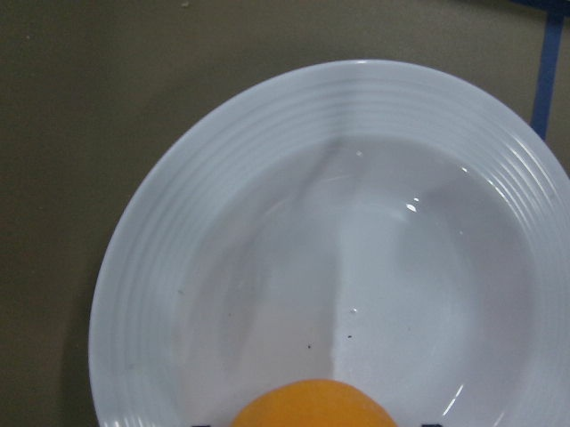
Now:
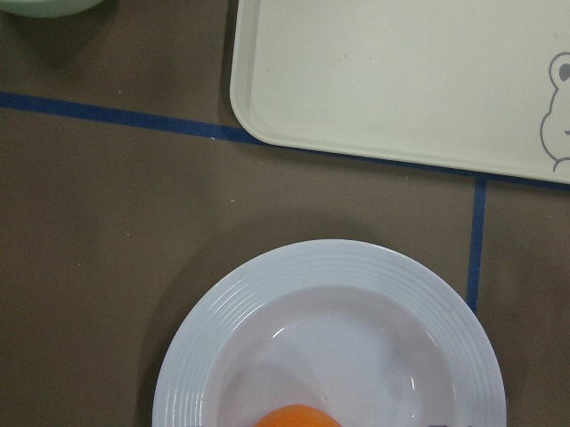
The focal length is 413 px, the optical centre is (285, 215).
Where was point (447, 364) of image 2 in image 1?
[488, 269]
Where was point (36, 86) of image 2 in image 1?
out of view
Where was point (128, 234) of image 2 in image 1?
[29, 37]
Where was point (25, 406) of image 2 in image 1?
out of view
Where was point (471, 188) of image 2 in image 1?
[541, 22]
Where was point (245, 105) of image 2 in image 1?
out of view
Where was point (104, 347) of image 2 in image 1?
out of view
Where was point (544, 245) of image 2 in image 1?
out of view
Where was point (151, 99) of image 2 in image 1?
out of view
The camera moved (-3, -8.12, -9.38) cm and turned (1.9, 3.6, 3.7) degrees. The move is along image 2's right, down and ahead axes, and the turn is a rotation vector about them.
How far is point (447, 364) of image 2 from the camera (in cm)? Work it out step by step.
In image 1: (488, 269)
Lens distortion: small
Without the rotation = (488, 269) rotated by (-1.9, -3.6, -3.7) degrees = (461, 269)
Shift in y = 269 - 364 = -95 px
Pixels from centre = 269 - 215 = 54 px
Depth = (focal length * move down - pixels from centre * move ahead) / shift = (413 * (-8.12) - 54 * (-9.38)) / (-95) = (-3353.56 - (-506.52)) / (-95) = -2847.04 / (-95) = 30.0 cm
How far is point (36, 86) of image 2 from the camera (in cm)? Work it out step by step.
In image 1: out of view, so can't triangulate
Estimated depth: about 27.2 cm
